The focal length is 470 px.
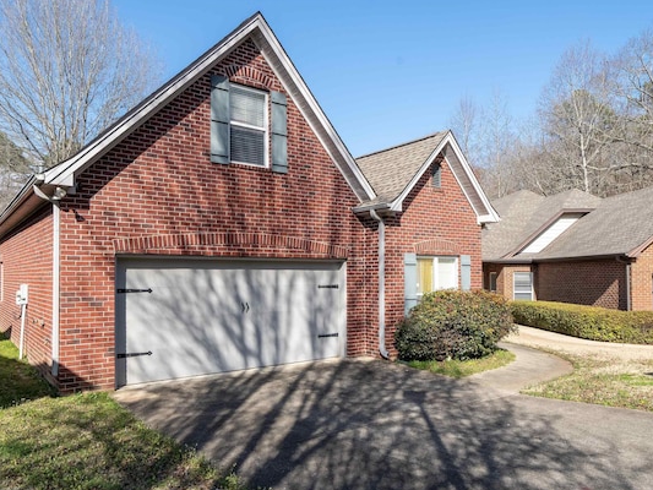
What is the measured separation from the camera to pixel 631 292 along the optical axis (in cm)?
1629

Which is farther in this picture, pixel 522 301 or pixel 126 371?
pixel 522 301

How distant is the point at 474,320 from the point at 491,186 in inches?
1358

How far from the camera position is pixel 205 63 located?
8721 millimetres

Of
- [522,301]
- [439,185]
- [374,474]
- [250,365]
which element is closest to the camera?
[374,474]

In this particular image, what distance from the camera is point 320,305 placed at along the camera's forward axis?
10.6 metres

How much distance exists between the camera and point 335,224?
423 inches

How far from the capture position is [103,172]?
7.66 metres

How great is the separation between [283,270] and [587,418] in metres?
5.87

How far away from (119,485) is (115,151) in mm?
5423

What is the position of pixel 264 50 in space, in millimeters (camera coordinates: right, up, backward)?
(-1305, 4041, -9785)

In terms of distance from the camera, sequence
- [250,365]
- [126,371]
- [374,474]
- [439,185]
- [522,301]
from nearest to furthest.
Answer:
[374,474]
[126,371]
[250,365]
[439,185]
[522,301]

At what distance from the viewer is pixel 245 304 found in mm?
9393

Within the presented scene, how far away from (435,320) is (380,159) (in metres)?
5.33

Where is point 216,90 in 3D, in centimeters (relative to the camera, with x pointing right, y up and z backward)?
(-213, 299, -902)

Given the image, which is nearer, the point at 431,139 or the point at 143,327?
the point at 143,327

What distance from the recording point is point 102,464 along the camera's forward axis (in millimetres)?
4734

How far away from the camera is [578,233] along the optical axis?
20.8 metres

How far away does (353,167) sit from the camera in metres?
10.9

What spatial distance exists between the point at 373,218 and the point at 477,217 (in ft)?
11.2

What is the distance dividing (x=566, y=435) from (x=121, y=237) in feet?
23.2

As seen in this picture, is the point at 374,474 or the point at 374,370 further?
the point at 374,370

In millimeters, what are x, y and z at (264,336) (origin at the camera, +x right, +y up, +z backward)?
(-1283, -1865, -9675)
